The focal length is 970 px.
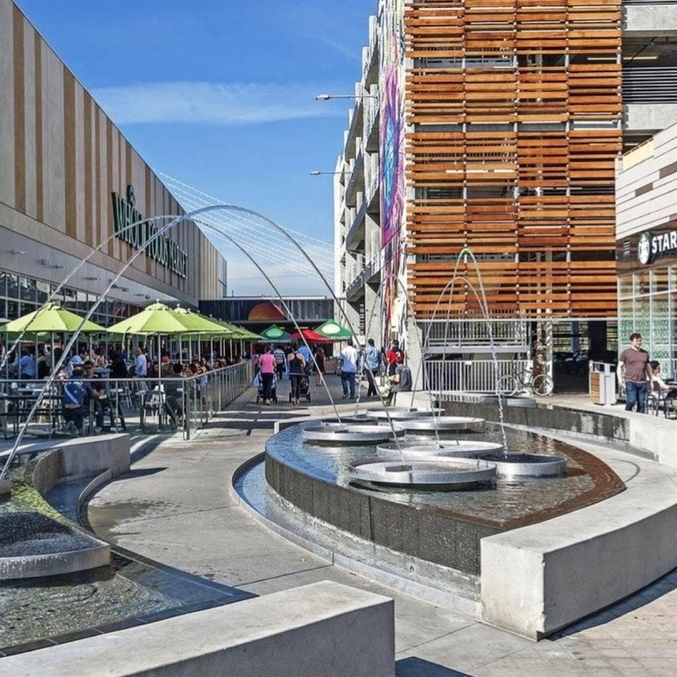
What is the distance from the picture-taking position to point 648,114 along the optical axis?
32.2 meters

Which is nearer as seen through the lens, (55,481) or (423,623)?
(423,623)

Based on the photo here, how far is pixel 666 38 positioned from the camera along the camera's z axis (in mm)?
33312

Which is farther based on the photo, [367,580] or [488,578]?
[367,580]

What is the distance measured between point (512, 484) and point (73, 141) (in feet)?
106

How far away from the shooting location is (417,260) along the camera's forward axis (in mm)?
32281

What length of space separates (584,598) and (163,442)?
12414mm

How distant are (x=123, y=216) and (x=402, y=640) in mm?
43126

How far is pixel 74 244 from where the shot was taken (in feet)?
124

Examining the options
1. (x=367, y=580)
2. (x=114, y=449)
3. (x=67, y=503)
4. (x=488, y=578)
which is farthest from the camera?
(x=114, y=449)

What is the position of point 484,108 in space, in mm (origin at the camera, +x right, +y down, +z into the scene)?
(4836, -7609, 32000)

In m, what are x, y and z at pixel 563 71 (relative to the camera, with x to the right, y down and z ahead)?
(7.39, -8.76, 31.83)

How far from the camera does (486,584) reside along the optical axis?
6.29 metres

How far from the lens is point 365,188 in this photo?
55469 mm

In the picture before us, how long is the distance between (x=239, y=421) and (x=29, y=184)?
1372 cm

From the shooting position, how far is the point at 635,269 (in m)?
26.0

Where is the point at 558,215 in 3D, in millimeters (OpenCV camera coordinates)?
(7213, -4046, 31797)

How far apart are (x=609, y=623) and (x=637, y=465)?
6.31 metres

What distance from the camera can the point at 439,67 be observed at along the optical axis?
1278 inches

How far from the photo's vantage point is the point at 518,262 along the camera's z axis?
104 feet

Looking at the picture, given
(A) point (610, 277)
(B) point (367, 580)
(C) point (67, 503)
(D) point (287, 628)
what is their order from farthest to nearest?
(A) point (610, 277)
(C) point (67, 503)
(B) point (367, 580)
(D) point (287, 628)

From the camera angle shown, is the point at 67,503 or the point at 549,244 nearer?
the point at 67,503

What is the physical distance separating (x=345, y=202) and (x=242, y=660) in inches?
2889
